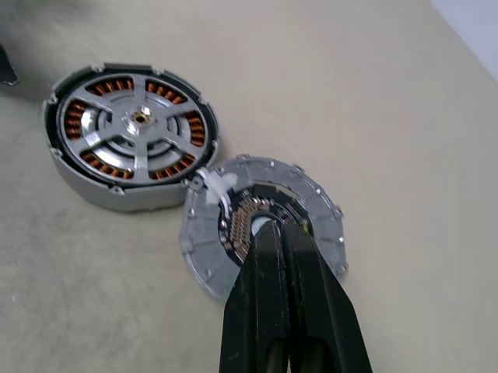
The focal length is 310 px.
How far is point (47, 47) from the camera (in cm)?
18.6
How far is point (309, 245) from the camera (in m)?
0.080
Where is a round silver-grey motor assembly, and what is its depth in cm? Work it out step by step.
Pixel: (234, 197)
Opposite edges: (179, 239), (334, 205)
Apparent size = sqrt((334 - 179)^2 + (239 - 205)^2) = 159 px
True size ≈ 7.5 cm
Depth = focal length * true size / apparent size = 310 * 7.5 / 159 = 14.6 cm
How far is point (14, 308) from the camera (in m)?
0.125
